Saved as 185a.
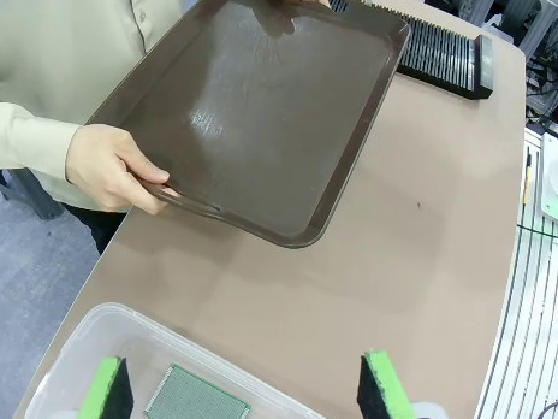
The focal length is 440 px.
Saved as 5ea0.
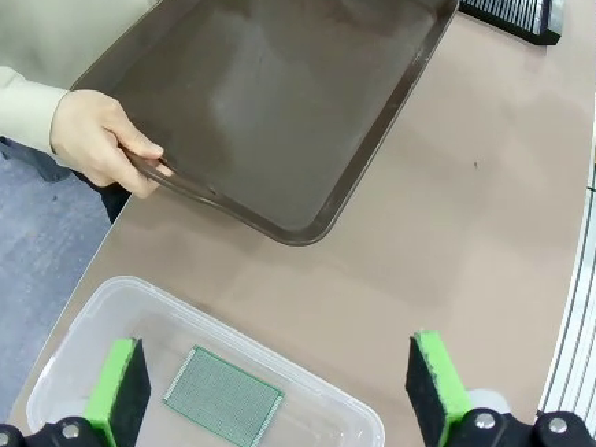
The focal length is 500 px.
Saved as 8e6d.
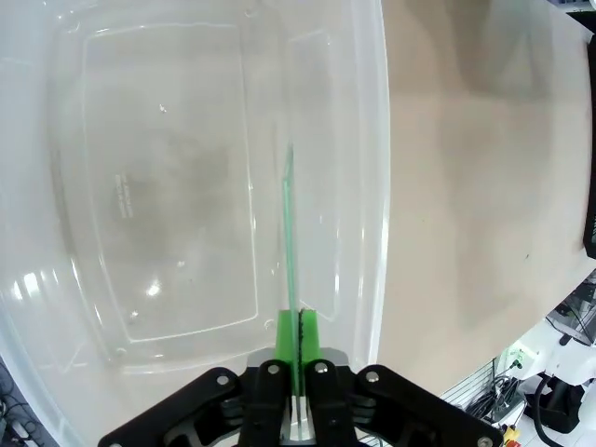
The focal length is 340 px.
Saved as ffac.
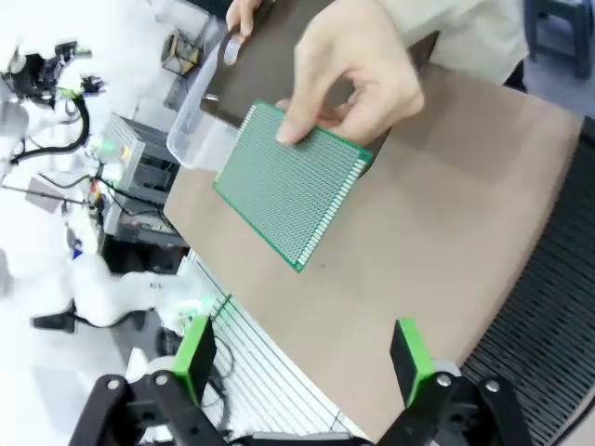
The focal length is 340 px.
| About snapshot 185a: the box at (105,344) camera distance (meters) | 0.521 |
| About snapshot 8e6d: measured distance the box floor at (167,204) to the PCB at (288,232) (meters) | 0.093 |
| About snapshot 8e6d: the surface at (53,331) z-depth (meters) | 0.210 |
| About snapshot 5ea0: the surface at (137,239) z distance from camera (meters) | 0.604 |
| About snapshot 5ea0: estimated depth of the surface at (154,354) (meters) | 0.554 |
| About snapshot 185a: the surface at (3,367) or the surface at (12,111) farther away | surface at (3,367) |
